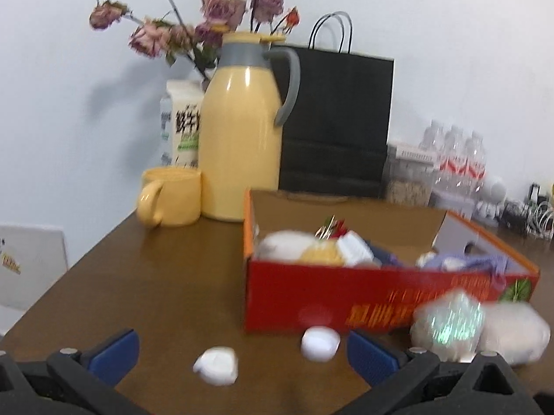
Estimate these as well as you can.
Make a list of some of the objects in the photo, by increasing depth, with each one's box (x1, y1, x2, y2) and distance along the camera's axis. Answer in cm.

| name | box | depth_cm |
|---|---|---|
| translucent plastic bag | [411, 289, 484, 361] | 20.8 |
| red cardboard box | [244, 191, 539, 332] | 25.2 |
| pink dried flower | [129, 21, 170, 58] | 44.7 |
| pink dried flower | [89, 0, 128, 30] | 46.5 |
| pink dried flower | [194, 23, 223, 47] | 46.7 |
| yellow thermos jug | [199, 32, 300, 221] | 46.7 |
| yellow mug | [137, 167, 201, 227] | 47.9 |
| pink dried flower | [169, 24, 195, 50] | 53.4 |
| white milk carton | [160, 80, 204, 167] | 53.9 |
| black paper bag | [273, 45, 393, 197] | 60.2 |
| clear plastic jar | [385, 159, 436, 206] | 60.9 |
| clear plastic bottle | [465, 132, 486, 193] | 64.3 |
| clear plastic bottle | [437, 126, 466, 193] | 64.8 |
| clear plastic bottle | [419, 120, 443, 152] | 66.0 |

